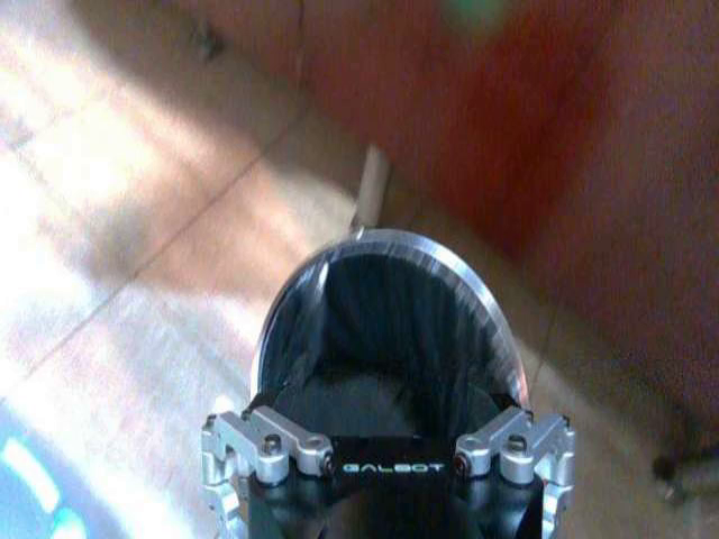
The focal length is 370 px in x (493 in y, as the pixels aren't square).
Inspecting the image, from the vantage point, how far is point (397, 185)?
0.73m

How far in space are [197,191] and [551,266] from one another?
1.897 ft

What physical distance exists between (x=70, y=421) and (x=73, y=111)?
17.99 inches

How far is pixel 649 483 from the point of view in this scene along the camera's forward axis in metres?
0.58

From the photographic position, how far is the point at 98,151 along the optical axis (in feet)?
2.15

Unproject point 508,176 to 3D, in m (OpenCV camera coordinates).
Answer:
(0.162, -0.084, 0.403)

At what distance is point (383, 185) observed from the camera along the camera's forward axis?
592 mm

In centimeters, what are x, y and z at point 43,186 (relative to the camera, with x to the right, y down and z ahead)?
(-53.7, -11.5, 61.1)

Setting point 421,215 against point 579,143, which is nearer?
point 579,143

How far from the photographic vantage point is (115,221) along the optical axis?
606 mm

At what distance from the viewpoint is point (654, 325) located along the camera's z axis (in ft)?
1.29

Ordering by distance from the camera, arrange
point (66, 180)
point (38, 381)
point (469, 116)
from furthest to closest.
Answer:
1. point (66, 180)
2. point (38, 381)
3. point (469, 116)

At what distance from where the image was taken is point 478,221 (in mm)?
460

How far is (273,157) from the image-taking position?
71.5 centimetres

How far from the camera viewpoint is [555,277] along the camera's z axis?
0.43 metres

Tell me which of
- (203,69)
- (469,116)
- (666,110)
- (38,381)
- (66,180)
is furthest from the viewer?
(203,69)

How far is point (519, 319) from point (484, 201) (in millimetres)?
290

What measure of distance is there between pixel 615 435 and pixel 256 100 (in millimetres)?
819

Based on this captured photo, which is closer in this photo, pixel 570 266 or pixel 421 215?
pixel 570 266

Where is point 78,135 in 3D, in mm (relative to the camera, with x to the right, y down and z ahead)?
(-521, -196, 664)

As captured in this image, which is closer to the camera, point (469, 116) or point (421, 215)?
point (469, 116)

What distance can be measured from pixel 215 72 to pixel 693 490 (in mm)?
1024

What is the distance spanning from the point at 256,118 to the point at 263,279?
0.29 metres
